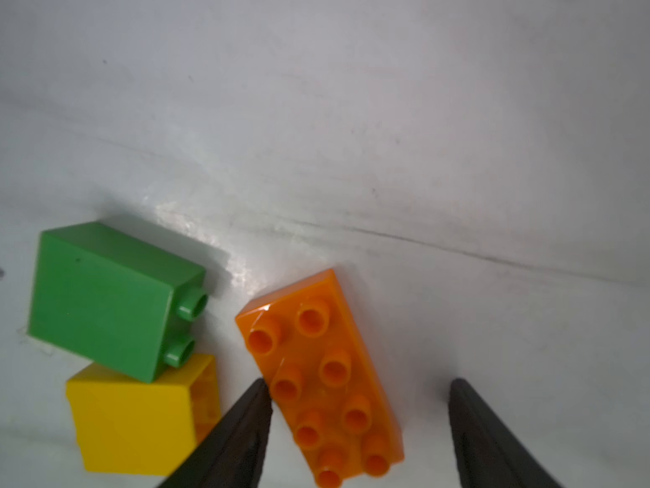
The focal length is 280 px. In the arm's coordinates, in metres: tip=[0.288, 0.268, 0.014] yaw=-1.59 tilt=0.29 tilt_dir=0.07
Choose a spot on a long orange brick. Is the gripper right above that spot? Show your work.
Long orange brick: pixel (318, 378)
Where the gripper would land: (361, 401)
Error right in the image ≈ -0.013 m
Error up in the image ≈ 0.013 m
Image right, in the arm's axes = (cos(yaw), sin(yaw)) = (cos(-1.59), sin(-1.59)) = (-0.019, -1.000)
Image up, in the arm's axes = (-sin(yaw), cos(yaw)) = (1.000, -0.019)
Move = error right × image right + error up × image up = -0.013 × (-0.019, -1.000) + 0.013 × (1.000, -0.019) = (0.013, 0.013) m
New position = tip + move = (0.288, 0.268) + (0.013, 0.013) = (0.301, 0.281) m
Distance to move = √(0.013² + 0.013²) = 0.018 m
Lined up (within 0.02 m)? 0.018 < 0.02, so yes
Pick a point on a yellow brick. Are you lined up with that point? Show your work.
Yellow brick: pixel (136, 417)
Where the gripper would land: (361, 401)
Error right in the image ≈ -0.069 m
Error up in the image ≈ 0.001 m
Image right, in the arm's axes = (cos(yaw), sin(yaw)) = (cos(-1.59), sin(-1.59)) = (-0.019, -1.000)
Image up, in the arm's axes = (-sin(yaw), cos(yaw)) = (1.000, -0.019)
Move = error right × image right + error up × image up = -0.069 × (-0.019, -1.000) + 0.001 × (1.000, -0.019) = (0.002, 0.069) m
New position = tip + move = (0.288, 0.268) + (0.002, 0.069) = (0.290, 0.337) m
Distance to move = √(0.002² + 0.069²) = 0.069 m
Lined up (within 0.02 m)? 0.069 ≥ 0.02, so no
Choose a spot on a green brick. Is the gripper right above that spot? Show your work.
Green brick: pixel (111, 299)
Where the gripper would land: (361, 401)
Error right in the image ≈ -0.071 m
Error up in the image ≈ 0.037 m
Image right, in the arm's axes = (cos(yaw), sin(yaw)) = (cos(-1.59), sin(-1.59)) = (-0.019, -1.000)
Image up, in the arm's axes = (-sin(yaw), cos(yaw)) = (1.000, -0.019)
Move = error right × image right + error up × image up = -0.071 × (-0.019, -1.000) + 0.037 × (1.000, -0.019) = (0.038, 0.070) m
New position = tip + move = (0.288, 0.268) + (0.038, 0.070) = (0.326, 0.338) m
Distance to move = √(0.038² + 0.070²) = 0.080 m
Lined up (within 0.02 m)? 0.080 ≥ 0.02, so no
